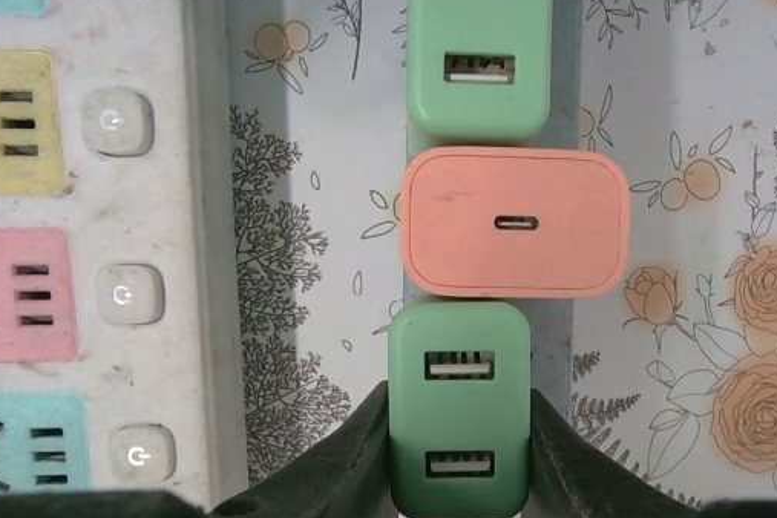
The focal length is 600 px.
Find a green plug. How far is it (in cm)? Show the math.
Location: (458, 354)
Opposite edges: (390, 410), (529, 410)
Span in the image = 529 - 390 = 139 px
True span ≈ 2.5 cm
Depth = focal length * true span / span in the image = 600 * 2.5 / 139 = 10.8 cm
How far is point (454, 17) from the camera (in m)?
0.10
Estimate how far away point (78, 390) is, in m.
0.15
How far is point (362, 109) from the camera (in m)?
0.18
